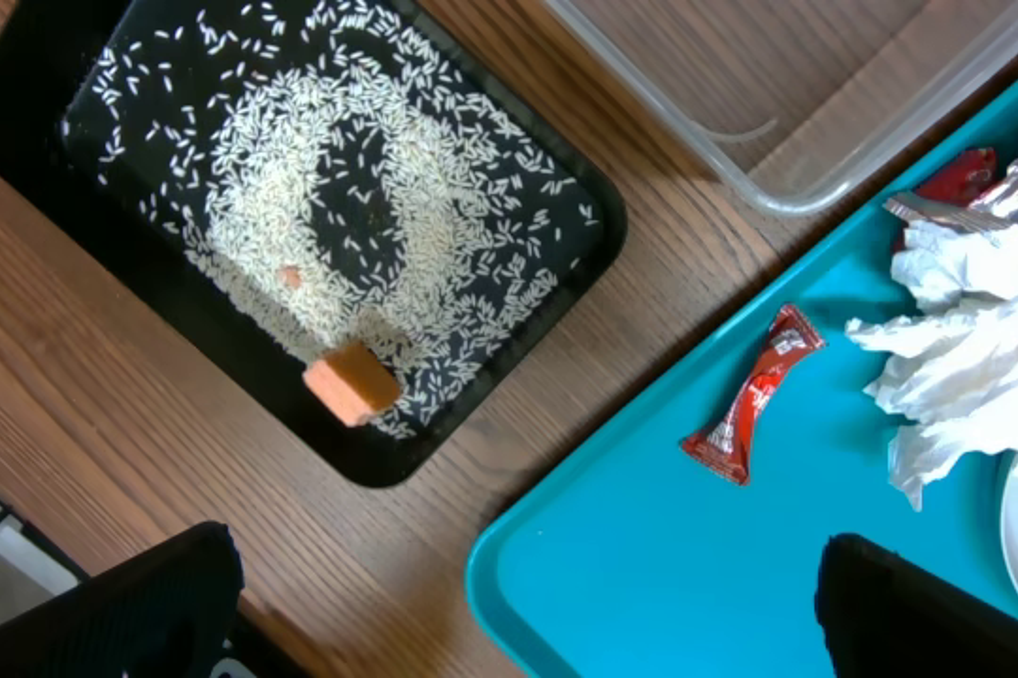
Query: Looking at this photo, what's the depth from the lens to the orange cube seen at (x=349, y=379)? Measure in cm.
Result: 28.9
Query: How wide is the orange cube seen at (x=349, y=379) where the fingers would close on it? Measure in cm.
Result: 3.6
